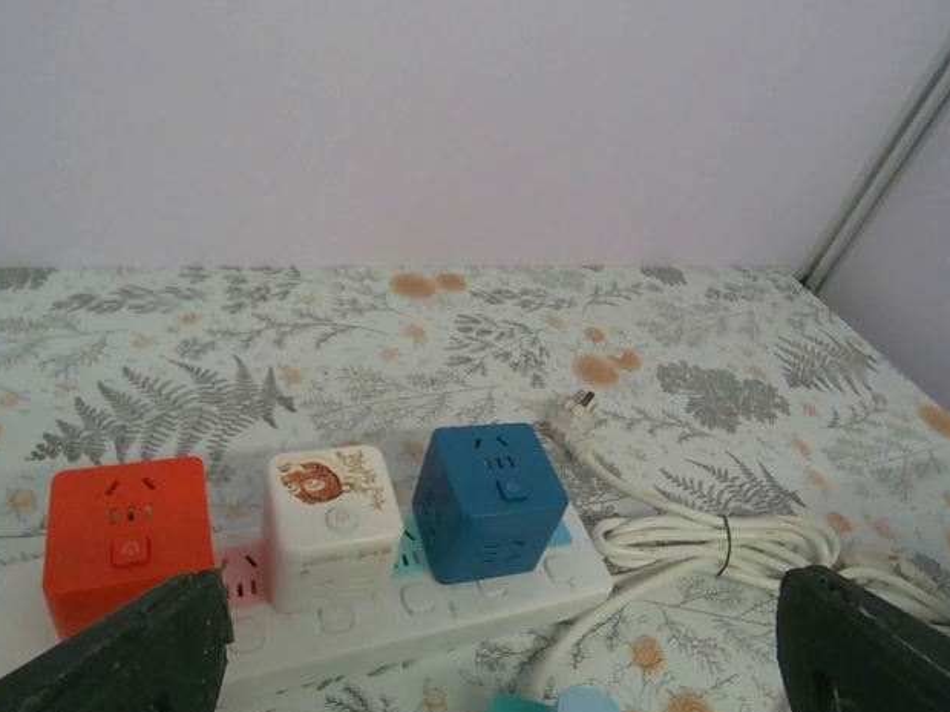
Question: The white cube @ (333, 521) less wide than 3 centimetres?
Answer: no

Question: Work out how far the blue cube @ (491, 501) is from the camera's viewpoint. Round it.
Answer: 32 centimetres

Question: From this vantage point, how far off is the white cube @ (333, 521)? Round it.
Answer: 29 centimetres

